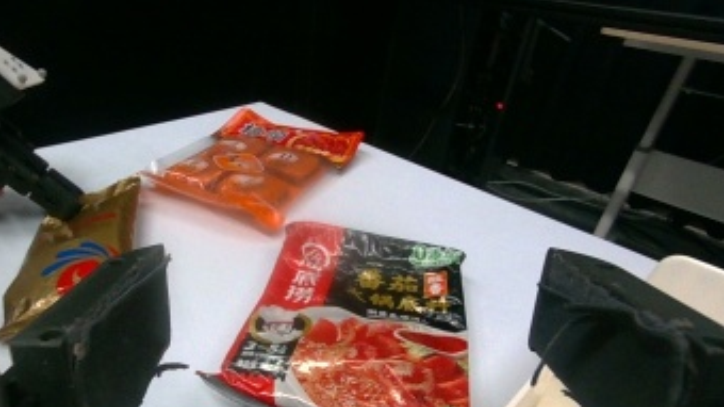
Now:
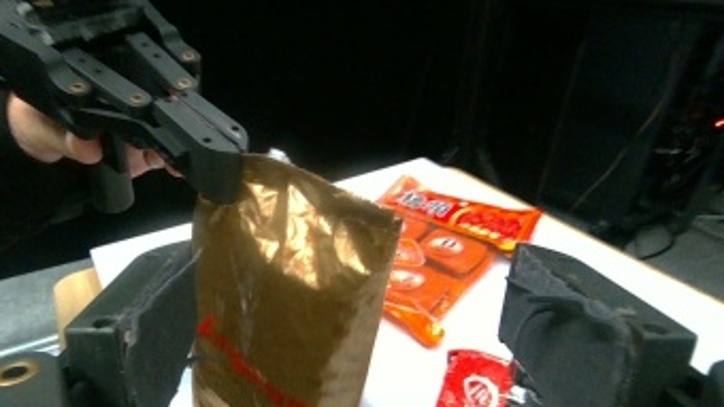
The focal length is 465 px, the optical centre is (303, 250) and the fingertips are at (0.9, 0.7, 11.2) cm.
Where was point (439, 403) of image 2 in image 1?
[280, 260]
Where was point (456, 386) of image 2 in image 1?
[295, 250]
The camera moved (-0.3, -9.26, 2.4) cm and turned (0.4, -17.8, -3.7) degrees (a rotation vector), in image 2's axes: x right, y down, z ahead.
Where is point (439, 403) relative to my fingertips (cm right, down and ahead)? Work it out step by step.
In image 1: (280, 260)
Lens distortion: small
Corrected for the turn = (280, 260) rotated by (-0.4, 17.8, 3.7) degrees = (426, 267)
Disparity in y = 267 − 403 = -136 px
Pixels from centre = 267 − 250 = 17 px
Depth = (focal length × move down − pixels from centre × move ahead) ÷ disparity = (465 × (-9.26) − 17 × 2.4) ÷ (-136) = (-4305.9 − 40.8) ÷ (-136) = -4346.7 ÷ (-136) = 32.0 cm
Right of the camera = (x − centre x) × depth ÷ focal length = (439 − 303) × 32.0 ÷ 465 = 9.4 cm
Down from the camera = (y − centre y) × depth ÷ focal length = (403 − 250) × 32.0 ÷ 465 = 10.5 cm
From the fingertips = (right, down, depth) − fingertips = (9.4, 10.5, 32.0) − (0.9, 0.7, 11.2) = (8.5, 9.8, 20.8) cm
Would closing now pinch that exact spot? no
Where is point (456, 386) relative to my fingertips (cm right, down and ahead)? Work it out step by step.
In image 1: (295, 250)
Lens distortion: small
Corrected for the turn = (295, 250) rotated by (-0.4, 17.8, 3.7) degrees = (443, 258)
Disparity in y = 258 − 386 = -128 px
Pixels from centre = 258 − 250 = 8 px
Depth = (focal length × move down − pixels from centre × move ahead) ÷ disparity = (465 × (-9.26) − 8 × 2.4) ÷ (-128) = (-4305.9 − 19.2) ÷ (-128) = -4325.1 ÷ (-128) = 33.8 cm
Right of the camera = (x − centre x) × depth ÷ focal length = (456 − 303) × 33.8 ÷ 465 = 11.1 cm
Down from the camera = (y − centre y) × depth ÷ focal length = (386 − 250) × 33.8 ÷ 465 = 9.9 cm
From the fingertips = (right, down, depth) − fingertips = (11.1, 9.9, 33.8) − (0.9, 0.7, 11.2) = (10.2, 9.2, 22.6) cm
Would closing now pinch that exact spot? no
